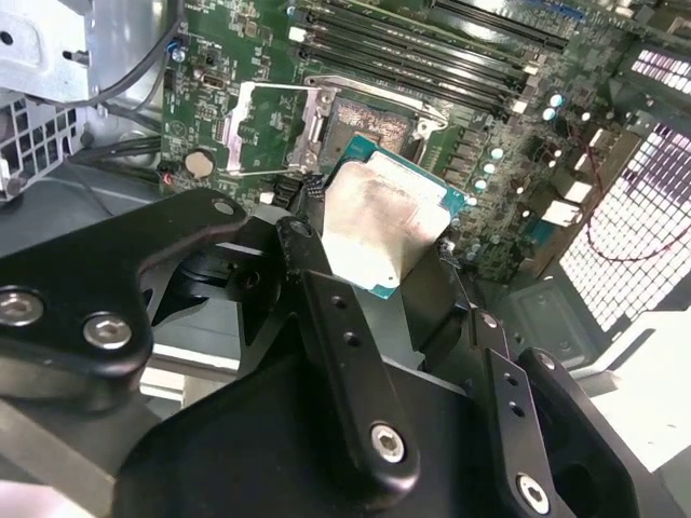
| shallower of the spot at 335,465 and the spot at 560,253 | The spot at 335,465 |
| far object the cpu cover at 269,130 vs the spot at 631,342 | The cpu cover at 269,130 |
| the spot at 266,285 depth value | 11.0 centimetres |
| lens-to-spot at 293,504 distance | 5.5 centimetres |
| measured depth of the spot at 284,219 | 11.7 centimetres |
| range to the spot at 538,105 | 28.9 centimetres |
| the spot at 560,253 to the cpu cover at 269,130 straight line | 23.4 centimetres |
